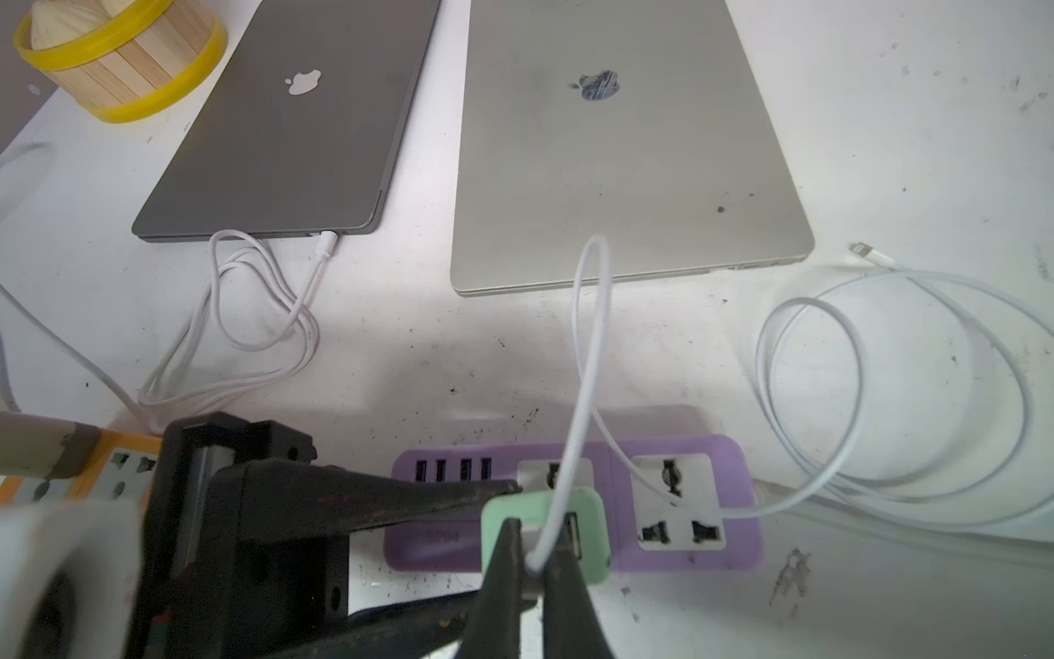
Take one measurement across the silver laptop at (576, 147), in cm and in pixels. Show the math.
True size: about 21.5 cm
Opposite edges: (461, 147), (779, 147)
Apparent size = 779 - 461 = 318 px
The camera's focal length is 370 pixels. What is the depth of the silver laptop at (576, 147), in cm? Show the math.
Depth = focal length * true size / apparent size = 370 * 21.5 / 318 = 25.0 cm
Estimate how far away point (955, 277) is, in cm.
19.8
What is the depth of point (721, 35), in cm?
28.0
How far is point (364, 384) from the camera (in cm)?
22.9
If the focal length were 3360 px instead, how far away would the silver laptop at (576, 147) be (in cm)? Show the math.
Depth = focal length * true size / apparent size = 3360 * 21.5 / 318 = 227.2 cm
